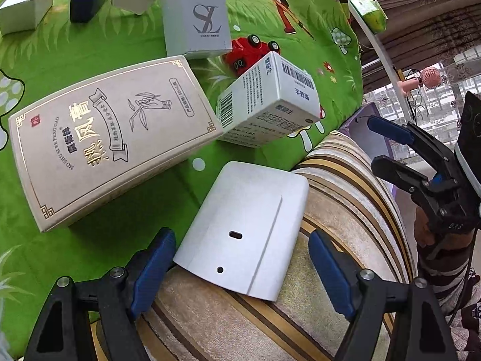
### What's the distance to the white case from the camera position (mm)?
about 109 millimetres

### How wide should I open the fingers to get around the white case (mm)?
about 60 millimetres

